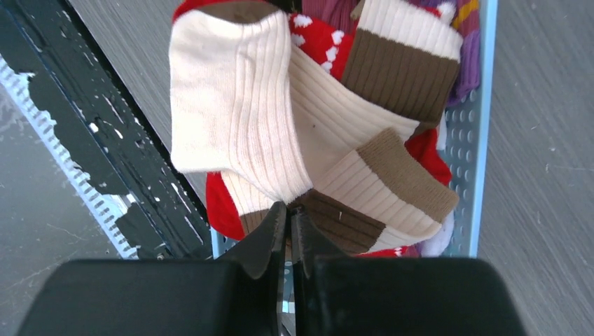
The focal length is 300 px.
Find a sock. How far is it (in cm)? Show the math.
Position in the image: (403, 64)
Edge pixels: (354, 40), (455, 80)
Apparent size = sqrt((455 - 354)**2 + (80 - 40)**2) = 109 px
Real size ~ 7.3 cm
Depth = focal length * real size / apparent size = 300 * 7.3 / 109 = 20.1 cm
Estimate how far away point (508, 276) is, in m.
0.30
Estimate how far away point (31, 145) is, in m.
0.38
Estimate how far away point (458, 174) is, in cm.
24.4
